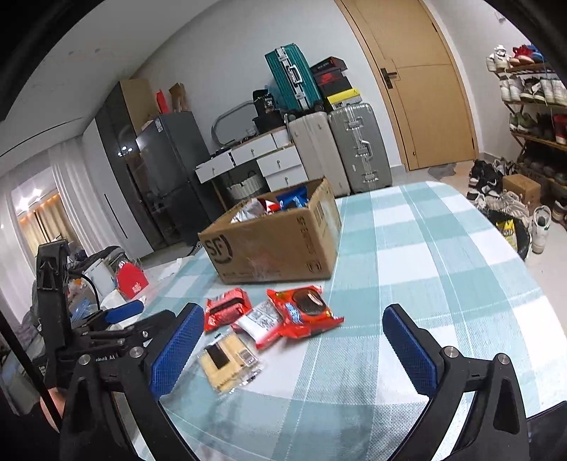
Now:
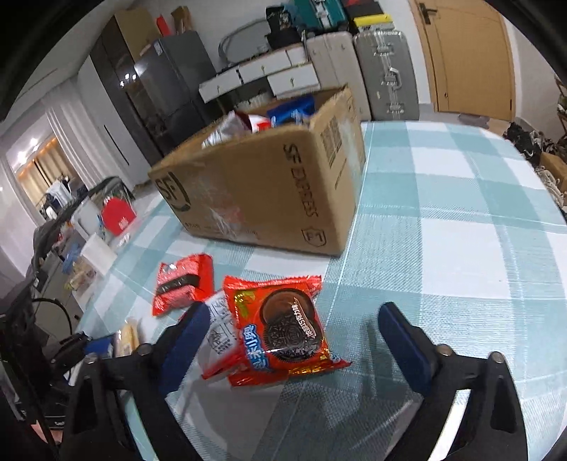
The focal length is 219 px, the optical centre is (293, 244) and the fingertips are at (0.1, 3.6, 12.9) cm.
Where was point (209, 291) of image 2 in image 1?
[249, 308]
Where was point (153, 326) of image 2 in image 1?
[203, 341]
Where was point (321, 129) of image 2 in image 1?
[313, 208]
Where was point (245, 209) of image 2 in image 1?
[273, 255]
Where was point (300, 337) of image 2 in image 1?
[315, 307]
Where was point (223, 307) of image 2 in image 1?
[266, 308]
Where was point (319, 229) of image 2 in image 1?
[316, 261]
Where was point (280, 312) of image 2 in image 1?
[303, 298]
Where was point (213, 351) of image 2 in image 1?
[263, 329]
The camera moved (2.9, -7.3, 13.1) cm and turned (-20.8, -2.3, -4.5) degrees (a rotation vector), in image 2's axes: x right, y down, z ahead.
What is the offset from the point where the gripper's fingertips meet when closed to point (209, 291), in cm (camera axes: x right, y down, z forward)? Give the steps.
Match in image 1: (249, 308)
Lens distortion: small
Corrected for the turn = (249, 308) rotated by (20.8, 2.3, 4.5) degrees = (258, 224)
Disparity in y = 224 - 291 = -67 px
Pixels from centre = 224 - 244 = -20 px
Depth = (focal length · move down - pixels from centre · move ahead) / disparity = (219 · (-7.3) - (-20) · 13.1) / (-67) = (-1598.7 - (-262)) / (-67) = -1336.7 / (-67) = 20.0 cm
Right of the camera ≈ -8.3 cm
Down from the camera ≈ 4.6 cm
From the fingertips = (right, down, depth) - fingertips = (-8.3, 4.6, 20.0) - (0.1, 3.6, 12.9) = (-8.4, 1.0, 7.1) cm
If I closed now, would that point be between the fingertips? no
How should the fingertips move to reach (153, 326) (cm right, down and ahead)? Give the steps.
Match in image 1: (203, 341)
Lens distortion: noticeable, but triangulation still works here
Corrected for the turn = (203, 341) rotated by (20.8, 2.3, 4.5) degrees = (216, 249)
Disparity in y = 249 - 326 = -77 px
Pixels from centre = 249 - 244 = 5 px
Depth = (focal length · move down - pixels from centre · move ahead) / disparity = (219 · (-7.3) - 5 · 13.1) / (-77) = (-1598.7 - 65.5) / (-77) = -1664.2 / (-77) = 21.6 cm
Right of the camera ≈ -17.3 cm
Down from the camera ≈ 10.1 cm
From the fingertips = (right, down, depth) - fingertips = (-17.3, 10.1, 21.6) - (0.1, 3.6, 12.9) = (-17.4, 6.5, 8.7) cm
If I closed now, would that point be between the fingertips? no
